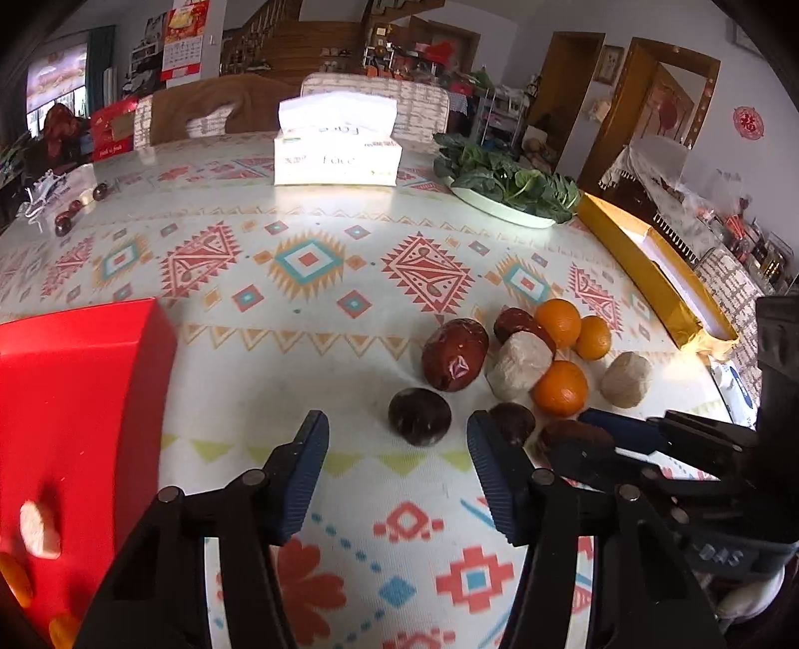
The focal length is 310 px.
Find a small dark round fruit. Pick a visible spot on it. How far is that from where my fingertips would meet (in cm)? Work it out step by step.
Where the fingertips would meet: pixel (397, 416), depth ≈ 13.1 cm
Small dark round fruit: pixel (420, 413), depth ≈ 13.3 cm
Forward = object depth - fingertip depth = 13.3 - 13.1 = 0.2 cm
Right of the fingertips ≈ 1.0 cm
Down from the fingertips ≈ -0.1 cm
Total distance = √(forward² + right² + down²) = √(0.2² + 1.0² + (-0.1)²) = 1.0 cm
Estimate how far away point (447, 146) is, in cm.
36.9
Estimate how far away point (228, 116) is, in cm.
55.2
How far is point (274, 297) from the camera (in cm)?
18.9
